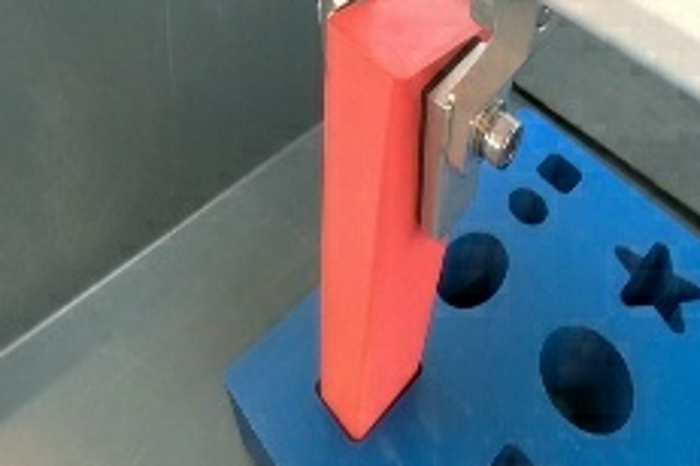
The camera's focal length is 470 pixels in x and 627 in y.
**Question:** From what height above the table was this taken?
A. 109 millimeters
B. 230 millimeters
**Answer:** B

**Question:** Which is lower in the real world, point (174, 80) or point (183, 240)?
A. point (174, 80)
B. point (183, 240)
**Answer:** B

